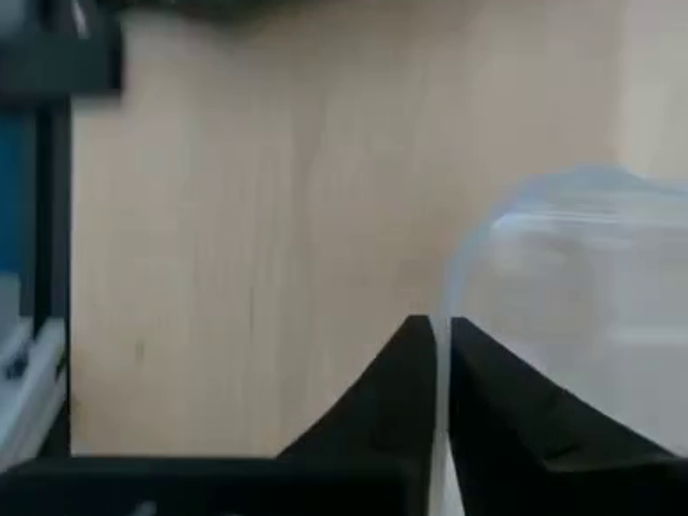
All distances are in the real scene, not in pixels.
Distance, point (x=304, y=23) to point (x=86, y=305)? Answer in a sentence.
distance from point (x=304, y=23) to point (x=86, y=305) is roughly 12 centimeters

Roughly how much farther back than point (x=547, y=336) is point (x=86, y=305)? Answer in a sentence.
The range offset of point (x=86, y=305) beyond point (x=547, y=336) is 3 centimeters.

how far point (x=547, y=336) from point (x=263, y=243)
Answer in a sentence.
A string stretched from point (x=547, y=336) to point (x=263, y=243) would measure 10 centimeters.

